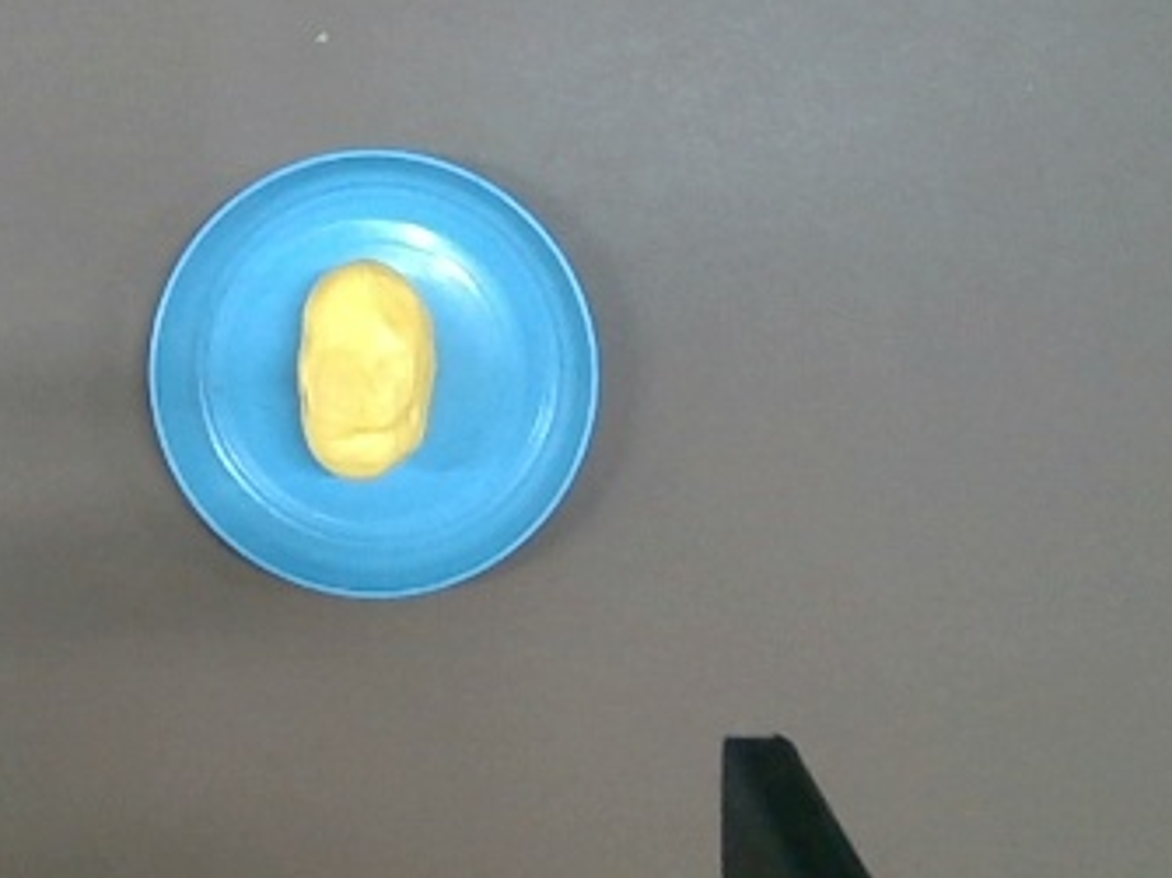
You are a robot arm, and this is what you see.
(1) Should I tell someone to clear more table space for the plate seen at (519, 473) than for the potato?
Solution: yes
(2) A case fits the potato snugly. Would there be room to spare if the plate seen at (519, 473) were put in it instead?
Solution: no
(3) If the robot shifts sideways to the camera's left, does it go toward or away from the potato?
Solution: toward
